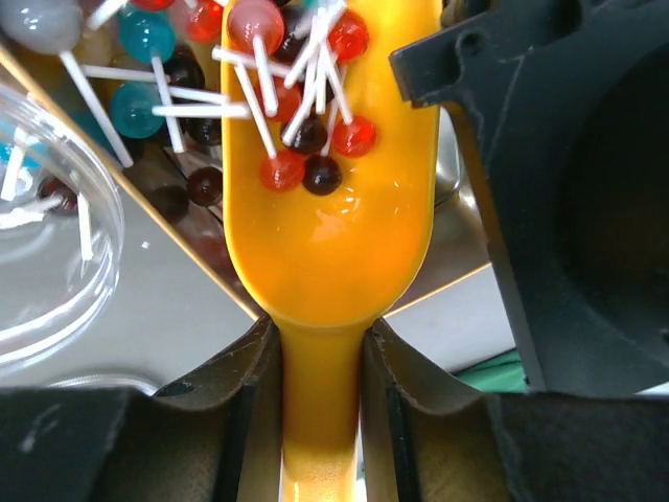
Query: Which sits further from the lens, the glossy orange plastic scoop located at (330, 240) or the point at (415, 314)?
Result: point at (415, 314)
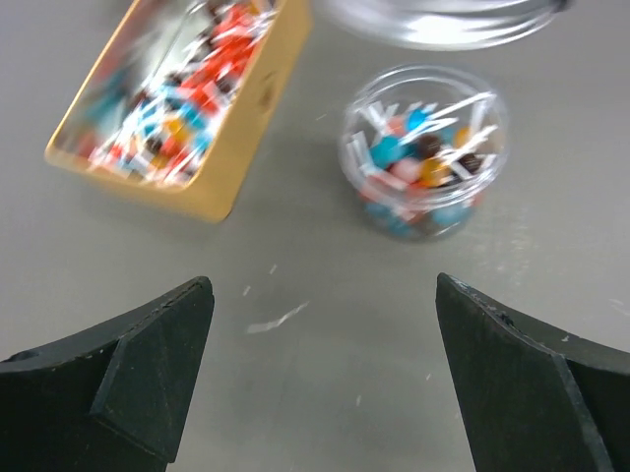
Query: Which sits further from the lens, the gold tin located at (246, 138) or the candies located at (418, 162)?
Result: gold tin
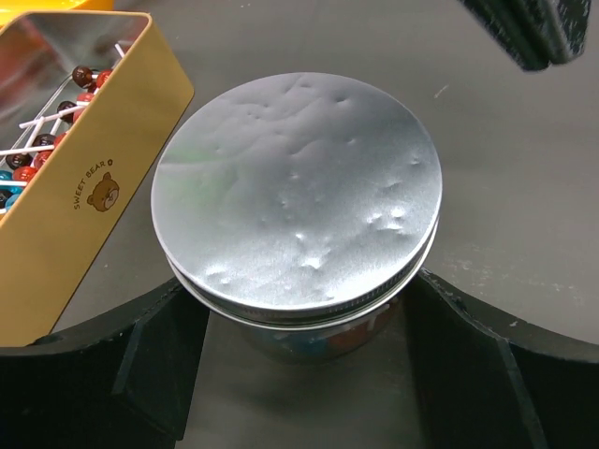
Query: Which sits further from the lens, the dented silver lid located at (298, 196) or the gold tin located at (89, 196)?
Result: gold tin
